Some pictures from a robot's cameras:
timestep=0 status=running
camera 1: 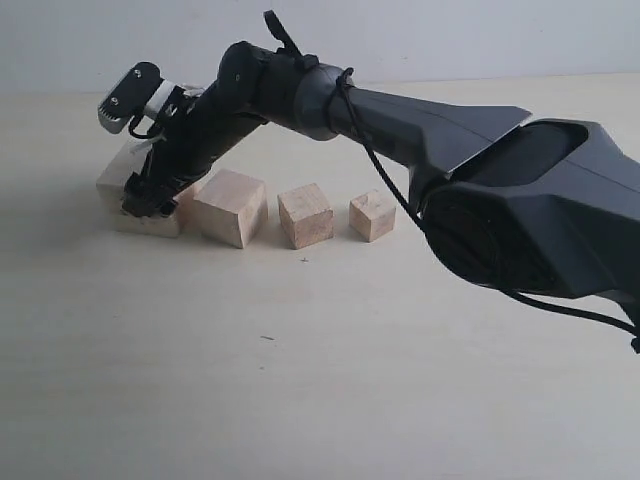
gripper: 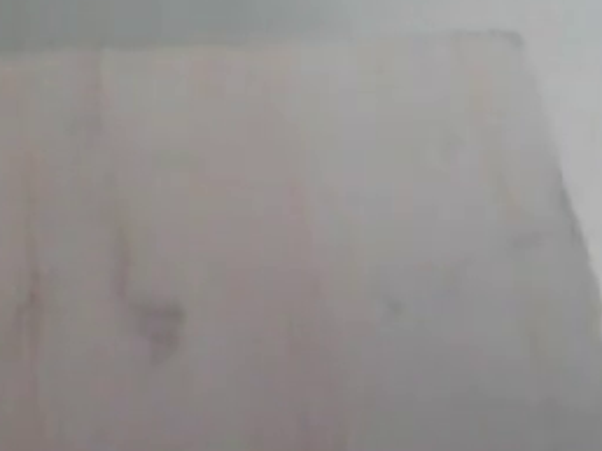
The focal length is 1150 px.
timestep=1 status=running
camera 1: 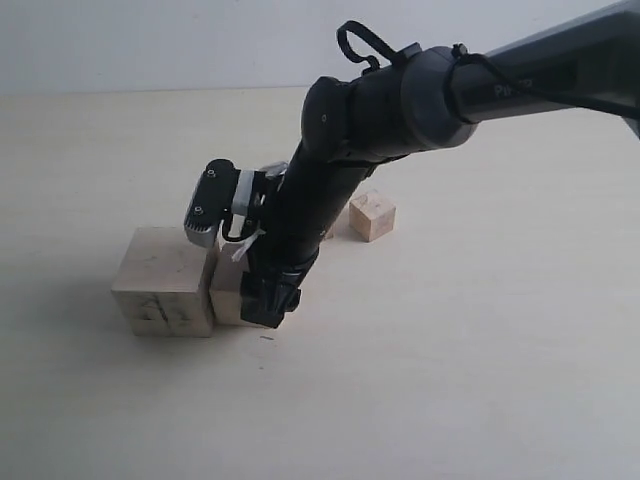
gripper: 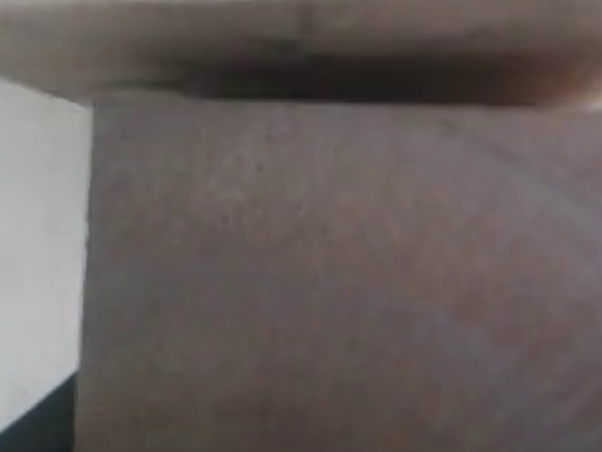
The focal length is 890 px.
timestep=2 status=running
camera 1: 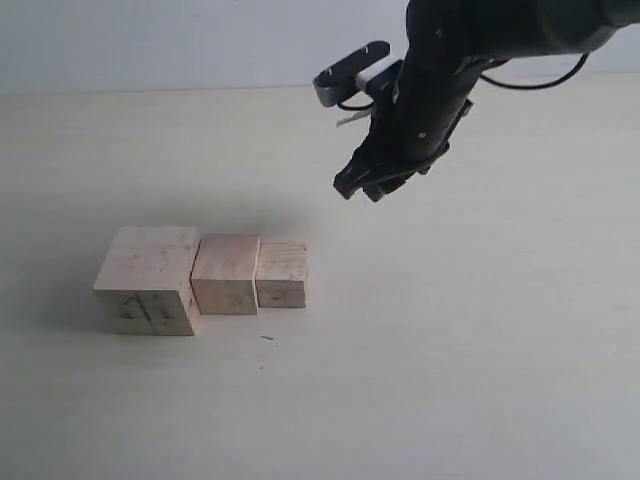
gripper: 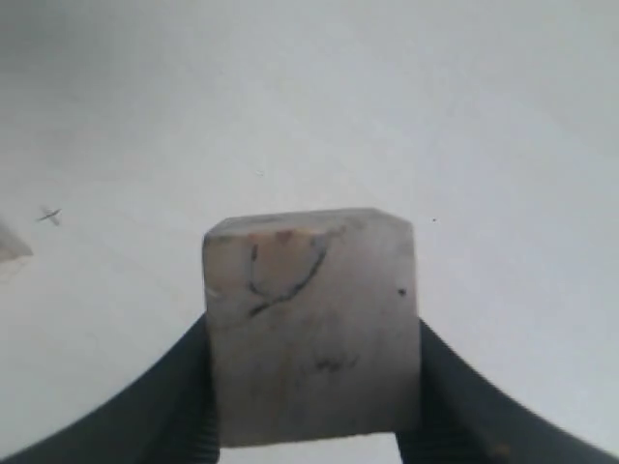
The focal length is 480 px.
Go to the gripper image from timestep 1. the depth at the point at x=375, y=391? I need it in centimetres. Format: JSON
{"value_cm": 7.8}

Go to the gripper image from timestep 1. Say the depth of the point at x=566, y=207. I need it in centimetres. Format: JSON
{"value_cm": 7.6}

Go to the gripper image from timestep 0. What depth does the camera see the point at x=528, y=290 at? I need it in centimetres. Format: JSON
{"value_cm": 8.7}

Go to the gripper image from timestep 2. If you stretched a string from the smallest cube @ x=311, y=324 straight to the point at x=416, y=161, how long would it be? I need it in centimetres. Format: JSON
{"value_cm": 14.8}

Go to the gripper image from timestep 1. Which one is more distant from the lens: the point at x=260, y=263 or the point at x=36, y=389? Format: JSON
{"value": "point at x=36, y=389"}

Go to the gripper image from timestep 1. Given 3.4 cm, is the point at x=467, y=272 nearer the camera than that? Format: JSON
{"value": false}

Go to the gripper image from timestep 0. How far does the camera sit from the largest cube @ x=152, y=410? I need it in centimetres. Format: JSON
{"value_cm": 7.8}

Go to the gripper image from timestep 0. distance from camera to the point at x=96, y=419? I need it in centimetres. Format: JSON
{"value_cm": 7.7}

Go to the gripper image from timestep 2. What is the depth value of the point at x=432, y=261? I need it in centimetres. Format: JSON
{"value_cm": 22.0}

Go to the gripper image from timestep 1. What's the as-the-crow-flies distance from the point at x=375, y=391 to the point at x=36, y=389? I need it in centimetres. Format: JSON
{"value_cm": 9.4}

